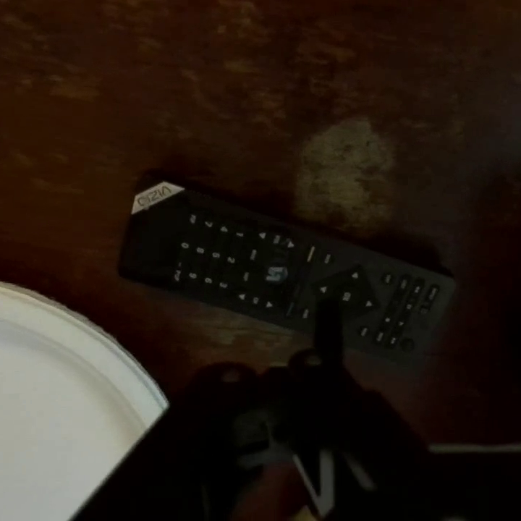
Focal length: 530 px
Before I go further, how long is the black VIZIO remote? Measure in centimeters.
16.2 centimetres
